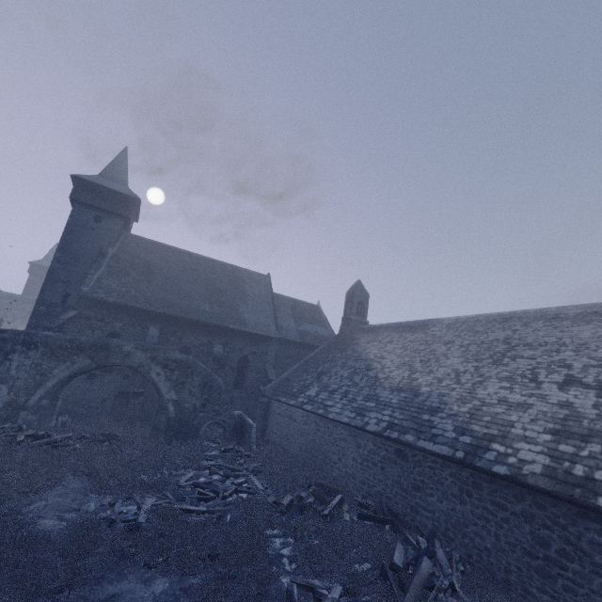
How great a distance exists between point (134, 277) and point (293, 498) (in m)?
17.7

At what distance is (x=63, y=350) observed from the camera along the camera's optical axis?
1428 centimetres

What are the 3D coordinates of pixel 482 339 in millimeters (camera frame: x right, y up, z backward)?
(8417, -1771, -13992)

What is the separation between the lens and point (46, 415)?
13.7 metres

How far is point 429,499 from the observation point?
9.33m

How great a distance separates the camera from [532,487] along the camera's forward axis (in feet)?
23.2

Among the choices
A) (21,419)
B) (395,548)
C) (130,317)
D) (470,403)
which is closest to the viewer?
(395,548)

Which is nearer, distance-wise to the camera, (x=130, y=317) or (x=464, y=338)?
(x=464, y=338)

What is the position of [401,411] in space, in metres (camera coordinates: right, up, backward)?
(3.99, -4.40, -11.98)

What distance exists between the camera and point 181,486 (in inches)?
405

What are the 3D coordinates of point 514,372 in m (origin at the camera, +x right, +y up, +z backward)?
(7.68, -2.58, -10.80)

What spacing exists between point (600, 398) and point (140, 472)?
14526 mm

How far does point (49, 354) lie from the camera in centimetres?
1405

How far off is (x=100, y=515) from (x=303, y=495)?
603 centimetres

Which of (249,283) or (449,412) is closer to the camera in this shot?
(449,412)

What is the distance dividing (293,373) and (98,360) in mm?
12130

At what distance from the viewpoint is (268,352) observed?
2372 cm

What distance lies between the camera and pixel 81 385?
17656 mm

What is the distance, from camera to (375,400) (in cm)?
1359

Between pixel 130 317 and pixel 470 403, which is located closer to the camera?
pixel 470 403

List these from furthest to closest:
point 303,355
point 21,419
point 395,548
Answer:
point 303,355 → point 21,419 → point 395,548

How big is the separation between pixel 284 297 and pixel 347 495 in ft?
63.8

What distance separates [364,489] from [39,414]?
14529 millimetres
